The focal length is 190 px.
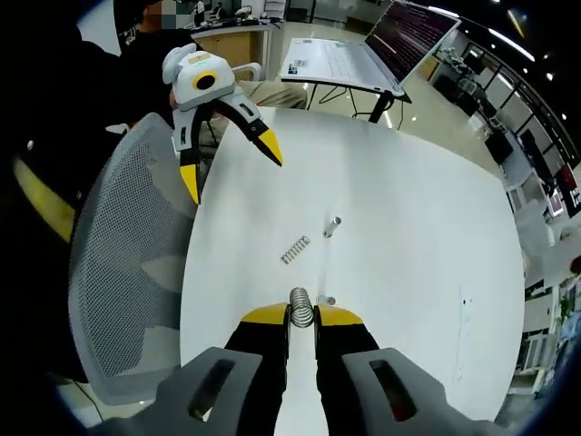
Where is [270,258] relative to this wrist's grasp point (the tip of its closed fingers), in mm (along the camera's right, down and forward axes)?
(-47, -4, 171)

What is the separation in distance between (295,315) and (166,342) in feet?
0.92

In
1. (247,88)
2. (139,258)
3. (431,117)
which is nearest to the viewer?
(139,258)

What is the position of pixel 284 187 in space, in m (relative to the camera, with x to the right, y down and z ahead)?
(-0.024, -0.063, 0.349)

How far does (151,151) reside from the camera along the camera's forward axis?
22.3 cm

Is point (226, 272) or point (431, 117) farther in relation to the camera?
point (431, 117)

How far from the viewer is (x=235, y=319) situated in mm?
254

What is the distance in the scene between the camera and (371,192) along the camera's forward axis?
36.8 cm

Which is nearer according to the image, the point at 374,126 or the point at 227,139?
the point at 227,139

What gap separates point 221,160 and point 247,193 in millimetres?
103

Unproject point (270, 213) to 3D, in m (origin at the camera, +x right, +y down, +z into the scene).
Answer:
(-0.047, -0.015, 0.326)

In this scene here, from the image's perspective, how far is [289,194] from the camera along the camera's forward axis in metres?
0.34

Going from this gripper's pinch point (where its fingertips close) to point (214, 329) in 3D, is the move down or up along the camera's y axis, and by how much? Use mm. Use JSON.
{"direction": "down", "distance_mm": 104}

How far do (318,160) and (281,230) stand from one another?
0.17 metres

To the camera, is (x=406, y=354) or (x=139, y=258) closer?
(x=139, y=258)

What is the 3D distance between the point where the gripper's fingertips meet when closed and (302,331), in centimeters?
16.9

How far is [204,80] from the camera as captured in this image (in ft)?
0.49

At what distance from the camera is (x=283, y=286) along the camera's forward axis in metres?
0.28

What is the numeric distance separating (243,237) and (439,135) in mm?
2885

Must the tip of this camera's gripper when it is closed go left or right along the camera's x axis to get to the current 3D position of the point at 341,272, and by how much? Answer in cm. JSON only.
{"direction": "right", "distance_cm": 6.8}

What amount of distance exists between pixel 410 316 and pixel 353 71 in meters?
0.52

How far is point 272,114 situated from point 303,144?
132 millimetres

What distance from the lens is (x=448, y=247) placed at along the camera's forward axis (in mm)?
342

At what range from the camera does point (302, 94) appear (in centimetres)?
83.4

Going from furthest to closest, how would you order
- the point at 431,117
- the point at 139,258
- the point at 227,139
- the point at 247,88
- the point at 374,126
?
the point at 431,117
the point at 247,88
the point at 374,126
the point at 227,139
the point at 139,258

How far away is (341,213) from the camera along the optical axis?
1.117 ft

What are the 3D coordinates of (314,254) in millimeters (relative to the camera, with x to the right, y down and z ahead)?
(27, 54, 307)
